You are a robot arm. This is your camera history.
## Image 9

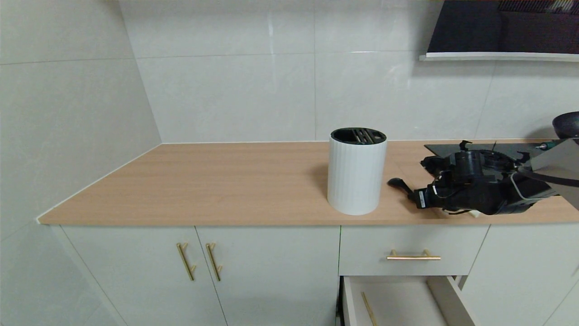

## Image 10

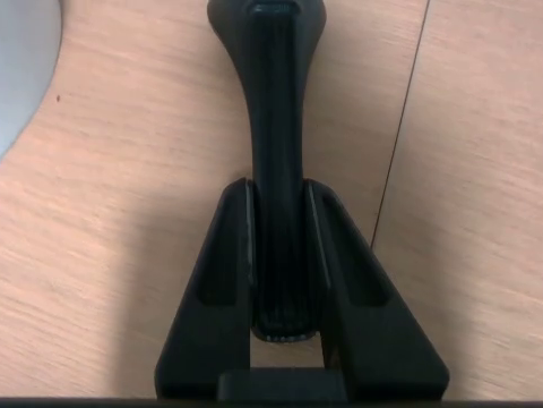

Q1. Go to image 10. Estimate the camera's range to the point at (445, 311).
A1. About 132mm.

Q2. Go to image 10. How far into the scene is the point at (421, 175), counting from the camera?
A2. About 141mm.

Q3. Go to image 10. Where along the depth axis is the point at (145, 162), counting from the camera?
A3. About 137mm.

